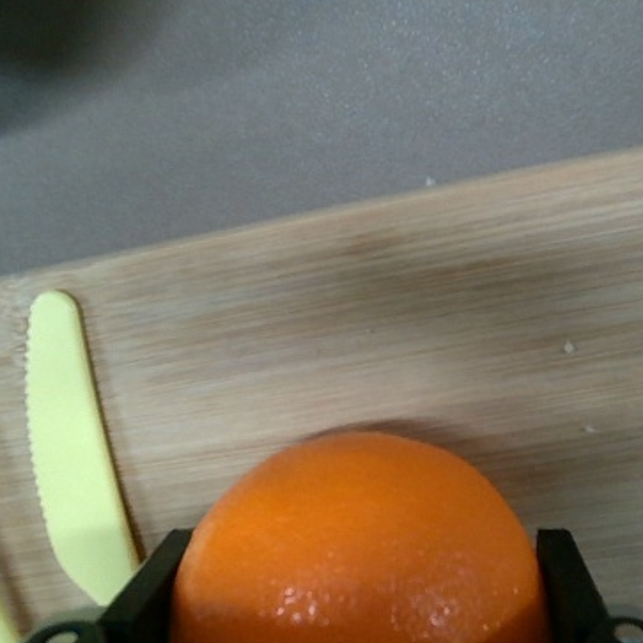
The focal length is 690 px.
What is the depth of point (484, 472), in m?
0.159
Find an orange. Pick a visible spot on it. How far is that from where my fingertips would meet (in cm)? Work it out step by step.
Where the fingertips would meet: at (369, 554), depth: about 16.4 cm
Orange: at (362, 574), depth: about 11.4 cm
Forward = object depth - fingertip depth = 11.4 - 16.4 = -5.0 cm
Right of the fingertips: about 0.2 cm
Down from the fingertips: about -1.6 cm
Distance = sqrt(forward^2 + right^2 + down^2) = sqrt((-5.0)^2 + 0.2^2 + (-1.6)^2) = 5.3 cm
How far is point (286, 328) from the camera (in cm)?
15.7
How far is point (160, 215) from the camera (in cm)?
16.7
